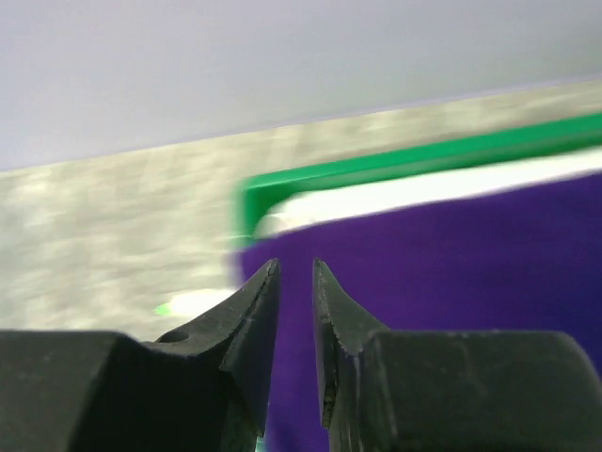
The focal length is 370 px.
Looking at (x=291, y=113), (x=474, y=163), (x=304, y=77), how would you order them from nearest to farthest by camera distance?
1. (x=474, y=163)
2. (x=304, y=77)
3. (x=291, y=113)

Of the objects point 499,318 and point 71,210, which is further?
point 71,210

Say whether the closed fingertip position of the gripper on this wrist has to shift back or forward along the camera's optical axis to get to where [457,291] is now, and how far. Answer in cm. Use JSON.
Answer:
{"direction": "forward", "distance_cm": 9.5}

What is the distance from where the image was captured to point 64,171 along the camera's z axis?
0.447 meters

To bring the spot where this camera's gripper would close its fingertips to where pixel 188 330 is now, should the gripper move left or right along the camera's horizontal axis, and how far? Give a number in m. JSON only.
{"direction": "left", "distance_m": 0.021}

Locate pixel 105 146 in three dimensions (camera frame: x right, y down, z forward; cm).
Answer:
(-22.7, -8.7, 41.1)

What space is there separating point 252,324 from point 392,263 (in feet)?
0.613

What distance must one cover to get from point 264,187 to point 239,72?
92 mm

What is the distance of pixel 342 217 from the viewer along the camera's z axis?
10.72 inches

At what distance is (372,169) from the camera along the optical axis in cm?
27.7

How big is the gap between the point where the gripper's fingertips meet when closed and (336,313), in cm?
5.9

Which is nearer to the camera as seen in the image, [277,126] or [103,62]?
[103,62]

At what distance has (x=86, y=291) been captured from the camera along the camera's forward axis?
1.329ft

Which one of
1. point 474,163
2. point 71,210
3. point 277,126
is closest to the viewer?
point 474,163

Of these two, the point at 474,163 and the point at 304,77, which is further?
the point at 304,77

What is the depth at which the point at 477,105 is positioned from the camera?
12.72 inches

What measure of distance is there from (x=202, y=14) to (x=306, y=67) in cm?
8.5

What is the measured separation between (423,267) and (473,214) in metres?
0.049

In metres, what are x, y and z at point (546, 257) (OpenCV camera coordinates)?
(0.151, 0.021, 0.233)

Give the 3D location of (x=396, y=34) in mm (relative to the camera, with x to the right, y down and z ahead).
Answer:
(60, -130, 250)

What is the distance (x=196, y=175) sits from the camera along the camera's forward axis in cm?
39.0

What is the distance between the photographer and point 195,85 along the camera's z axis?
30.4 cm

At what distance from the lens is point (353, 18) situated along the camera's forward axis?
0.772 feet

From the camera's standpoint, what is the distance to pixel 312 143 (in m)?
0.358

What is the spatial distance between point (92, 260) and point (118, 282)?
0.047 metres

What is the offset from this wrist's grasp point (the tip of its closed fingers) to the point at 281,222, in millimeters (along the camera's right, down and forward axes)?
(-15, -20, 137)

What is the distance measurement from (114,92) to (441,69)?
0.270m
